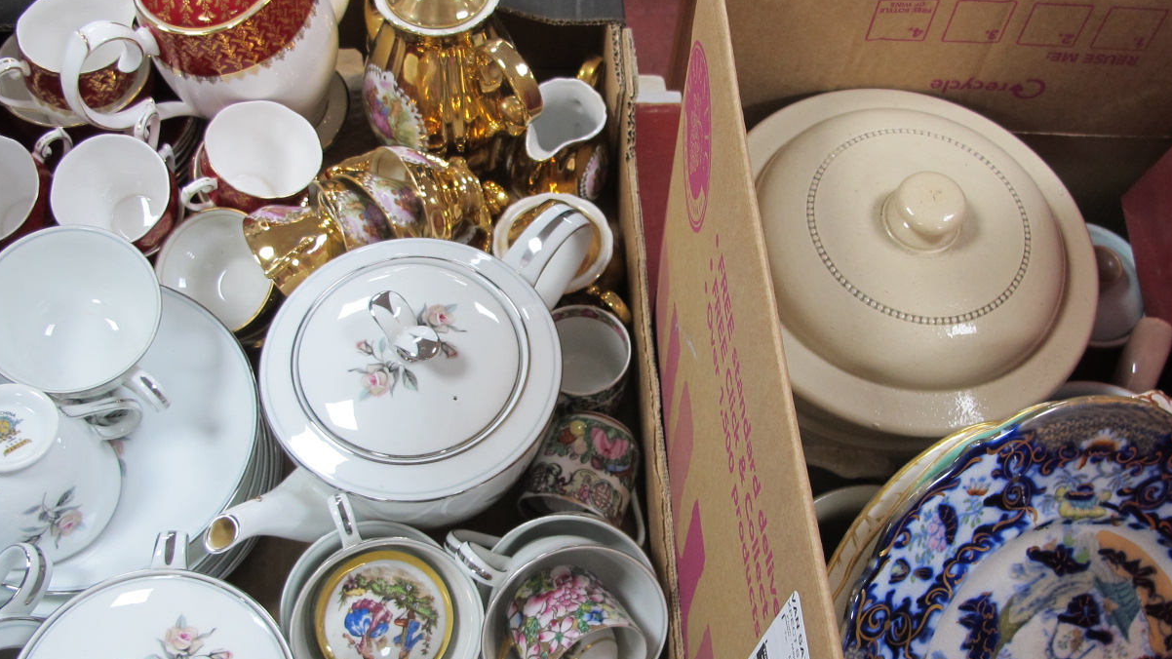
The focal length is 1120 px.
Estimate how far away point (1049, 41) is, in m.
0.678
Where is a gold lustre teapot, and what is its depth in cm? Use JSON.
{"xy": [445, 57], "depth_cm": 66.9}
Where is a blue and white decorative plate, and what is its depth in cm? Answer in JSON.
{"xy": [1087, 637], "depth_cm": 59.2}
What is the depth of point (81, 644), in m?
0.543
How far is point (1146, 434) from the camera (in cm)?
54.7
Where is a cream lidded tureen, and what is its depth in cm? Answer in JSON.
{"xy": [915, 272], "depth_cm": 60.0}
